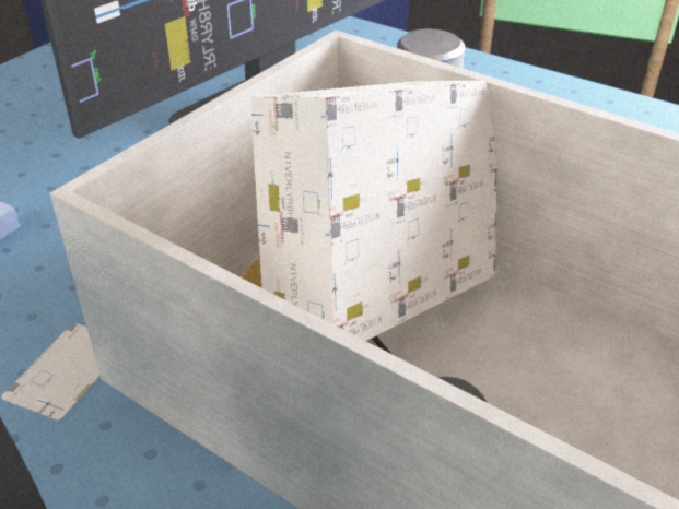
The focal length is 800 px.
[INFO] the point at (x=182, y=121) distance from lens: 56 centimetres
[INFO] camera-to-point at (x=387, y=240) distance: 53 centimetres
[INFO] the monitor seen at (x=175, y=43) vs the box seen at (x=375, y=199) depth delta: 23 centimetres
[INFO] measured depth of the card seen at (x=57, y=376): 60 centimetres
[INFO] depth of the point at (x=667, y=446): 55 centimetres
